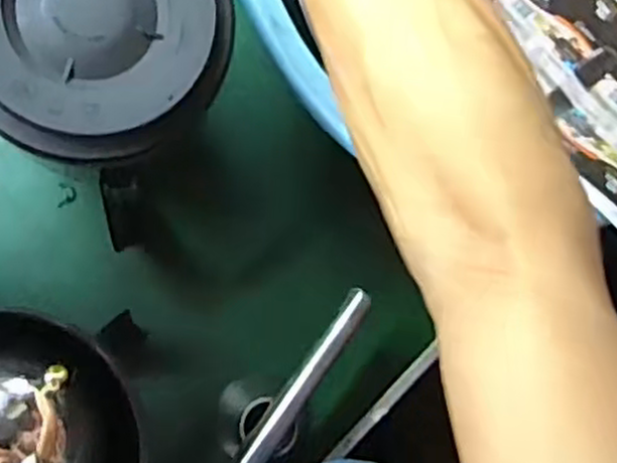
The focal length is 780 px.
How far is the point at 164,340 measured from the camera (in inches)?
20.58

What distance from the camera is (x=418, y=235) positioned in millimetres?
298

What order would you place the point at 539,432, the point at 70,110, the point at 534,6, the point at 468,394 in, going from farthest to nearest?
1. the point at 534,6
2. the point at 70,110
3. the point at 468,394
4. the point at 539,432

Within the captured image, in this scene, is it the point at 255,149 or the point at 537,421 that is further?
the point at 255,149

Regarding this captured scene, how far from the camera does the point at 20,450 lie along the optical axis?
14.10 inches

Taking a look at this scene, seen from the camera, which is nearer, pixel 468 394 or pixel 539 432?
pixel 539 432

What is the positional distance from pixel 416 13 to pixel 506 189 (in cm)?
7.6

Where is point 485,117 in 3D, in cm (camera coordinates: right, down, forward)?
(6.2, -4.0, 28.1)

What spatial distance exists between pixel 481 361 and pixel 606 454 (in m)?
0.049

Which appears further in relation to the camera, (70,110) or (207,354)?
(207,354)

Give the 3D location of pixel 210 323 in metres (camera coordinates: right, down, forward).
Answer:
(-0.068, 0.064, 0.530)

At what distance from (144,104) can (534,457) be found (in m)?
0.211

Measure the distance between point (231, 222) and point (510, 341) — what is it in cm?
30.2

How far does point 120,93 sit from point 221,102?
184 mm

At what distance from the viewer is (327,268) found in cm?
52.8

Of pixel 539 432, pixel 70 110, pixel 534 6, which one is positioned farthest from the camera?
pixel 534 6

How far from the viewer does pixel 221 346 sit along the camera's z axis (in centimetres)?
52.9

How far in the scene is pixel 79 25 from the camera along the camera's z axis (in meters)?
0.335

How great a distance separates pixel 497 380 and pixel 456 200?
69mm

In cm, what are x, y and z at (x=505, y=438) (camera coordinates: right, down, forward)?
(6.1, 6.5, 24.2)

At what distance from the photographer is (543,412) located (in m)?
0.236

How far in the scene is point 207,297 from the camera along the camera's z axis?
0.530m

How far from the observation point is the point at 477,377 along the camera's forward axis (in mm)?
260
